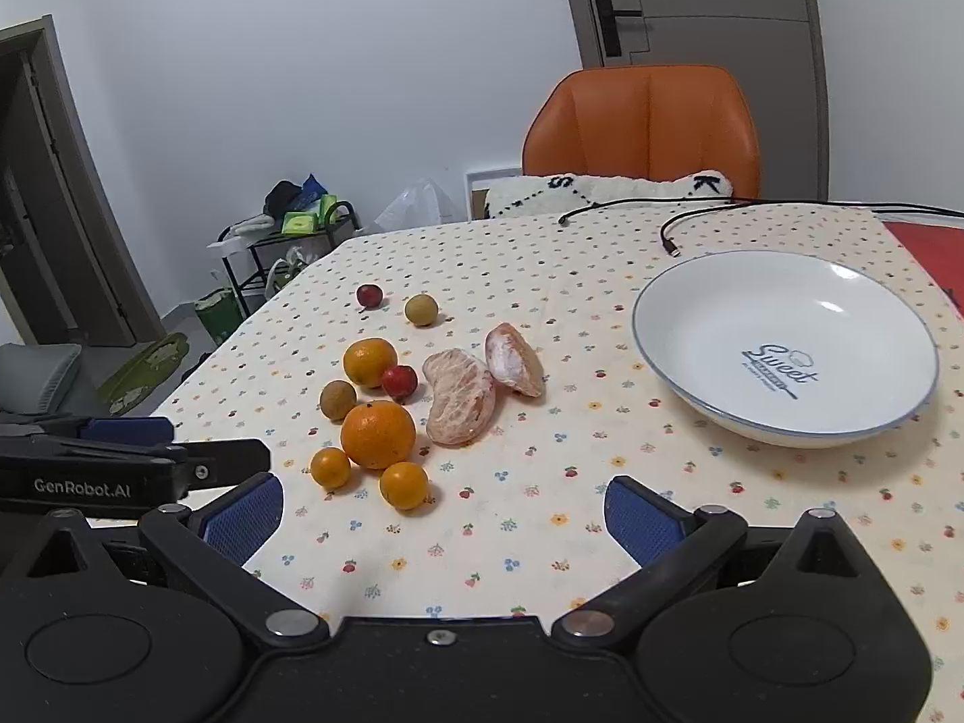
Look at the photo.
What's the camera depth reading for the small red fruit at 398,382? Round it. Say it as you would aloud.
thirteen inches
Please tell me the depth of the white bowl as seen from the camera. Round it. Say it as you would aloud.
eleven inches
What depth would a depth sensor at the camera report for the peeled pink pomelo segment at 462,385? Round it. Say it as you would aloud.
twelve inches
